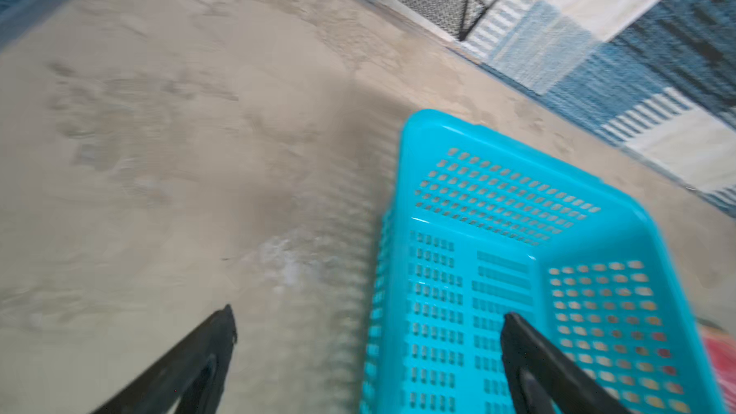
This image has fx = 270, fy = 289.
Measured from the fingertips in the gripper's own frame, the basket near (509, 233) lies 154 millimeters to the right, 99 millimeters down and 170 millimeters forward.
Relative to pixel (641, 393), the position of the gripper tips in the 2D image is higher.
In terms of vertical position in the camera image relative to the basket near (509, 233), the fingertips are further down.
